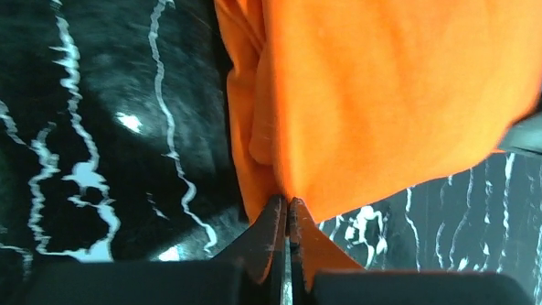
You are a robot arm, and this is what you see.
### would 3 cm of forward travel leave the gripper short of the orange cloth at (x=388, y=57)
Yes

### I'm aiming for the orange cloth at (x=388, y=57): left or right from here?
Right

